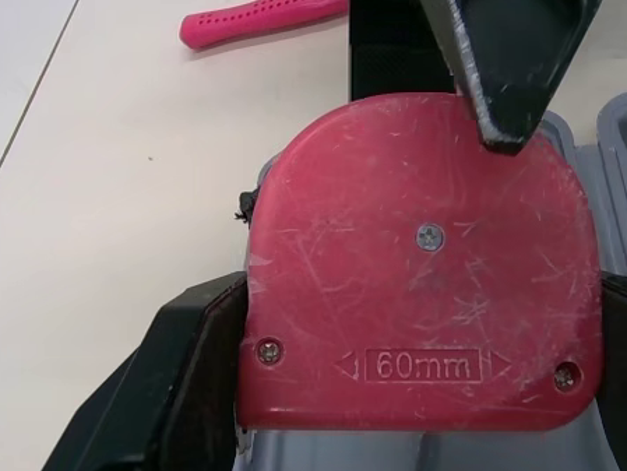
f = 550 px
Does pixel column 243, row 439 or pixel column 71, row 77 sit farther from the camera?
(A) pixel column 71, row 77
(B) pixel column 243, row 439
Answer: A
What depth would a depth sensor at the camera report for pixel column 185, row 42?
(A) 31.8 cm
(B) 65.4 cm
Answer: A
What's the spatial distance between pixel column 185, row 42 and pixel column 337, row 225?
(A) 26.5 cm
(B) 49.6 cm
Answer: A
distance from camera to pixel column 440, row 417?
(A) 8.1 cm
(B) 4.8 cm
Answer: A
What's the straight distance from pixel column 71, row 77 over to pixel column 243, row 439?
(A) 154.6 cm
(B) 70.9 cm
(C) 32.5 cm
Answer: C
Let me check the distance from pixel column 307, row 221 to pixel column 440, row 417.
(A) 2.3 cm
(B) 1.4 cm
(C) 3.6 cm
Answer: C
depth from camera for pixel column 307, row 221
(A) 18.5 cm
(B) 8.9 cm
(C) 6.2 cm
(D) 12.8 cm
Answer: B
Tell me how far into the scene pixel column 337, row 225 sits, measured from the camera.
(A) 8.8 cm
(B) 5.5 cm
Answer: A
